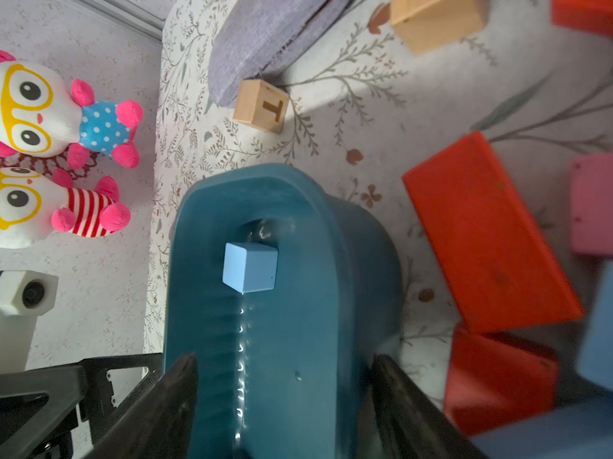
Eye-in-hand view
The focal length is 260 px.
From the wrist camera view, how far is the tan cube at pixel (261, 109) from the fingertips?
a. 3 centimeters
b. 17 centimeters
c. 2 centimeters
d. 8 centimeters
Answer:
b
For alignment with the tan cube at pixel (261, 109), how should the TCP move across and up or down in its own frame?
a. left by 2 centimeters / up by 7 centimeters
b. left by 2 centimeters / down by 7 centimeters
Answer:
a
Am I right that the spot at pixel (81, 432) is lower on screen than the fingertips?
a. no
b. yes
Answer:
b
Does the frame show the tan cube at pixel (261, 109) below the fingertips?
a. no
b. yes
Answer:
a
